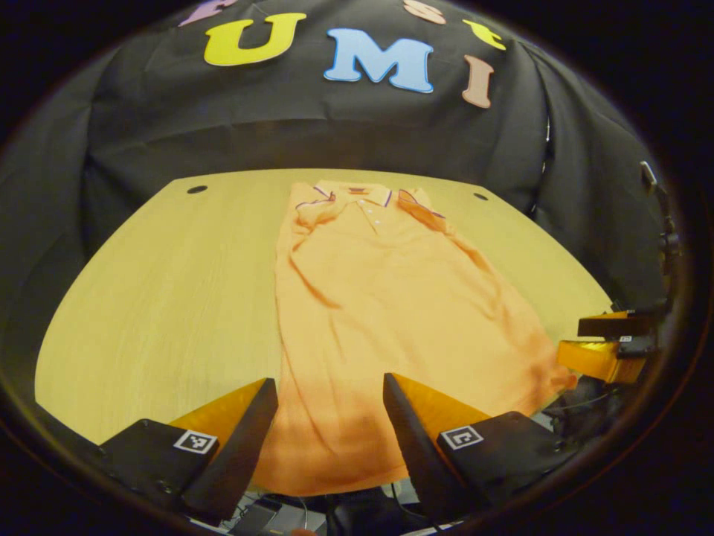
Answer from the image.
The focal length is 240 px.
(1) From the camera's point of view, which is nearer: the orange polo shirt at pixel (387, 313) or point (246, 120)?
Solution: The orange polo shirt at pixel (387, 313)
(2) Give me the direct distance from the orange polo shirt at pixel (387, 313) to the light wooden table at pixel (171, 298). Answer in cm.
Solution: 25.9 cm
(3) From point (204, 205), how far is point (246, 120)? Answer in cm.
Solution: 40.3 cm
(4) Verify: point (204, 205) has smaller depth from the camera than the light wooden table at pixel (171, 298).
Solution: No
